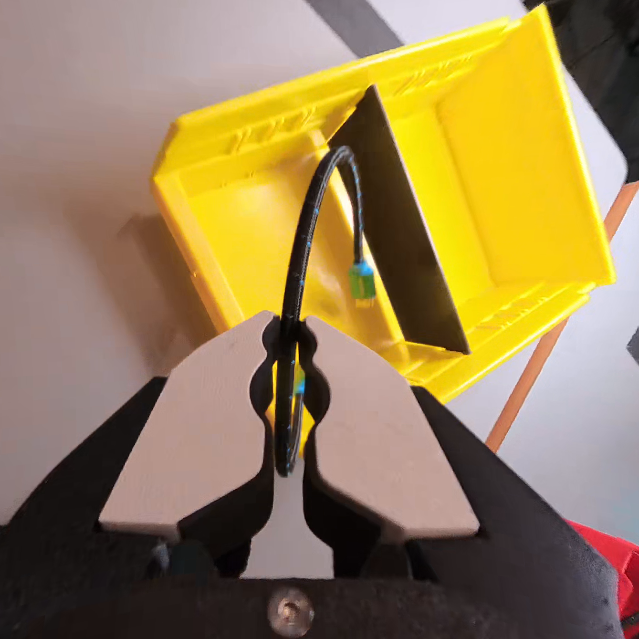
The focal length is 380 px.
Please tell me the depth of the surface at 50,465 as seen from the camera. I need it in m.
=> 0.244
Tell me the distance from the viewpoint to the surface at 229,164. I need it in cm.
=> 26.3
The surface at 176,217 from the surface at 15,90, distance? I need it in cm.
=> 13.7
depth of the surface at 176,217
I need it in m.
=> 0.235
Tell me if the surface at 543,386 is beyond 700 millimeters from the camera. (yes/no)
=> No
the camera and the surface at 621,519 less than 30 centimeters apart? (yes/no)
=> No
